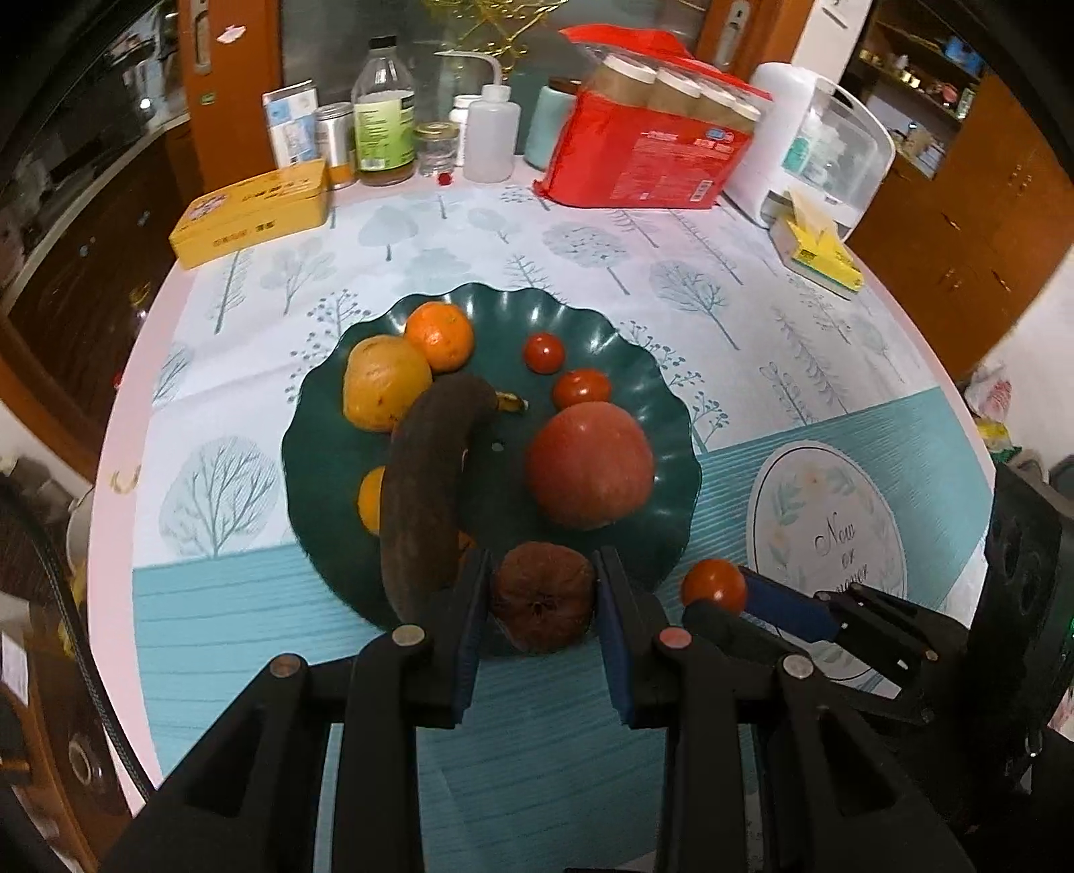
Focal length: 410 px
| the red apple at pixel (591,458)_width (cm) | 6.0 |
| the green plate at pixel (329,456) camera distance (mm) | 214 |
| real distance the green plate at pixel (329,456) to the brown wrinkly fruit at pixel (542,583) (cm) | 16.4 |
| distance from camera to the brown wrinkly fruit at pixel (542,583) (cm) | 10.4 |
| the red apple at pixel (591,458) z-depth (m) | 0.178 |
